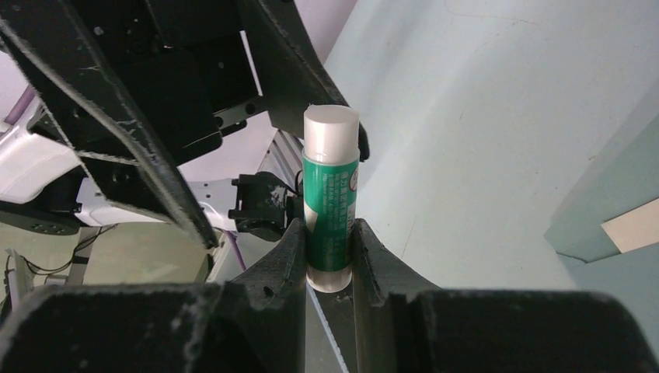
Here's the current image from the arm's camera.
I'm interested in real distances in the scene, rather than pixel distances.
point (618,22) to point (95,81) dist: 37.2 cm
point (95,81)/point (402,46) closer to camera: point (95,81)
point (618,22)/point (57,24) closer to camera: point (57,24)
